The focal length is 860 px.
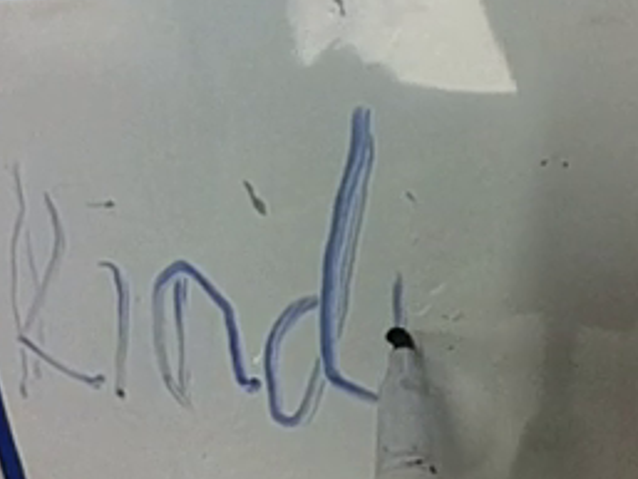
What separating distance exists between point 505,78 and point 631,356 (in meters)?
0.053

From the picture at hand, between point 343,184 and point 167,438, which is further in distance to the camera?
point 167,438

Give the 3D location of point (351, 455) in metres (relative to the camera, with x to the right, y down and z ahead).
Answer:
(0.006, 0.041, 0.160)

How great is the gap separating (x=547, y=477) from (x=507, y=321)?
0.034 meters

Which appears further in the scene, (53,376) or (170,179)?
(53,376)

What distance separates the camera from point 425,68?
0.130 metres

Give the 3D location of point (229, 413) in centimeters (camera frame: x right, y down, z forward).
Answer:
(-1.7, 3.4, 16.3)

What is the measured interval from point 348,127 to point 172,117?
0.031 metres

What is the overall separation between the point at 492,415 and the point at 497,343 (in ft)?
0.049

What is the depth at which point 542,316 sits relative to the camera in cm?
14.1

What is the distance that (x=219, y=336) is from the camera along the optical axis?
15.7cm

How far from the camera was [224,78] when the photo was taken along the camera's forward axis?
13.8 centimetres

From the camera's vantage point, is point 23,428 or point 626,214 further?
point 23,428

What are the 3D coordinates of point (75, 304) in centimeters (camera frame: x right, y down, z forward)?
(-4.7, 1.3, 16.2)

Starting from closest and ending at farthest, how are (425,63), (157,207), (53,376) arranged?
(425,63) → (157,207) → (53,376)

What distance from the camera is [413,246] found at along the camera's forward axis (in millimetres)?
141

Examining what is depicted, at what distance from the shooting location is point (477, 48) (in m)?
0.127

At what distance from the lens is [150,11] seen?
13.7cm

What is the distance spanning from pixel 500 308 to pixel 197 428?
0.213ft

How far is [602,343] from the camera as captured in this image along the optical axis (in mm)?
140

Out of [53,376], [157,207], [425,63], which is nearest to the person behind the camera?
[425,63]

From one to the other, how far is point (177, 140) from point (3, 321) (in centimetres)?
5.9

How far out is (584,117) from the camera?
0.127 m
